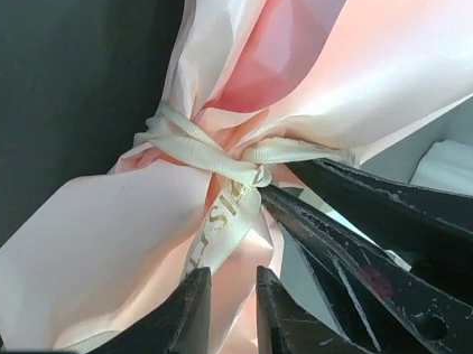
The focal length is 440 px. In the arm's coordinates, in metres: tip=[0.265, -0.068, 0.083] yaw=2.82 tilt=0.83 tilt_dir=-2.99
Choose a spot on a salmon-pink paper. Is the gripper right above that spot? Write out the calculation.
Salmon-pink paper: at (336, 50)
Where the gripper would land: (214, 268)
Error right in the image ≈ 0.041 m
Error up in the image ≈ 0.069 m
Image right, in the arm's axes = (cos(yaw), sin(yaw)) = (cos(2.82), sin(2.82)) = (-0.949, 0.316)
Image up, in the arm's axes = (-sin(yaw), cos(yaw)) = (-0.316, -0.949)
Move = error right × image right + error up × image up = 0.041 × (-0.949, 0.316) + 0.069 × (-0.316, -0.949) = (-0.061, -0.053) m
Goal = tip + move = (0.265, -0.068) + (-0.061, -0.053) = (0.204, -0.121) m
Length of the move = √((-0.061)² + (-0.053)²) = 0.081 m
Lined up (within 0.02 m)? 0.081 ≥ 0.02, so no
